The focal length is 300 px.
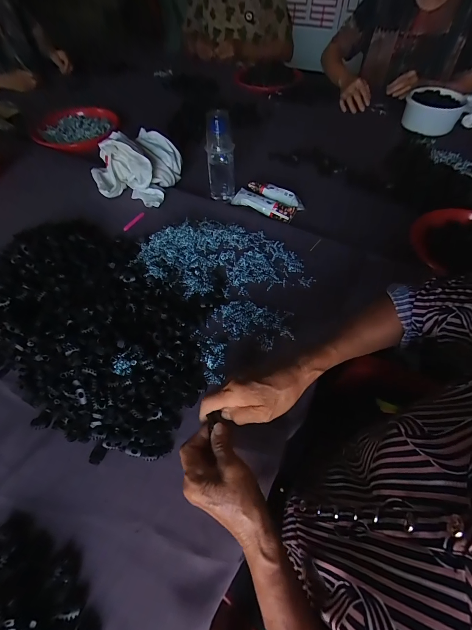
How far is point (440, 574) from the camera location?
0.564ft

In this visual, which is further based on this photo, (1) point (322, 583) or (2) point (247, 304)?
(2) point (247, 304)

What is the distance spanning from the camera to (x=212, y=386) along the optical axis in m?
0.441

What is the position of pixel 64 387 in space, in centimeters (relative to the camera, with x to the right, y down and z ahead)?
(-23.0, 9.7, 40.2)

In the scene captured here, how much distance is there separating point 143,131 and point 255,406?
75.6 centimetres

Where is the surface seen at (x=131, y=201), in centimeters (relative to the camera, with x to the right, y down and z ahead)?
(-24.8, -26.9, 71.6)

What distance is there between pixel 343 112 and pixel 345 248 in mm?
701

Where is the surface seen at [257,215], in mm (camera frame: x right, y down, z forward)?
(49, -231, 695)

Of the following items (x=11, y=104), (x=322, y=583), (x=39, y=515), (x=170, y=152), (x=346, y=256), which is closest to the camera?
(x=322, y=583)

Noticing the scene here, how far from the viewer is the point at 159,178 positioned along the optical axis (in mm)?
724

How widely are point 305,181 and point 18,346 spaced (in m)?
0.731

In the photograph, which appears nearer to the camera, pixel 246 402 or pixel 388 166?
pixel 246 402

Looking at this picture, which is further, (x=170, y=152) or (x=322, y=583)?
(x=170, y=152)

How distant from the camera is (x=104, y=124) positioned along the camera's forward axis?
0.955 meters

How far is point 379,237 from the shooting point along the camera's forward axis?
2.267ft

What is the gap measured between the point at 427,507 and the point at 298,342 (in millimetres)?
291

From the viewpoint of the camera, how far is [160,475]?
37.4cm

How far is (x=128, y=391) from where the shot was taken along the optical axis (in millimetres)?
405

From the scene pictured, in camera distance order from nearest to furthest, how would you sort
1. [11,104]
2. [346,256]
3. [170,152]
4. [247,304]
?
[247,304] → [346,256] → [170,152] → [11,104]

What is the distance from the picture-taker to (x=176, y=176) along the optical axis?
76.6 cm

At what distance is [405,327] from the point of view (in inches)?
14.33

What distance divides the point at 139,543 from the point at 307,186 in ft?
2.651

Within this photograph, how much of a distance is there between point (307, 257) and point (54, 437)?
0.516m
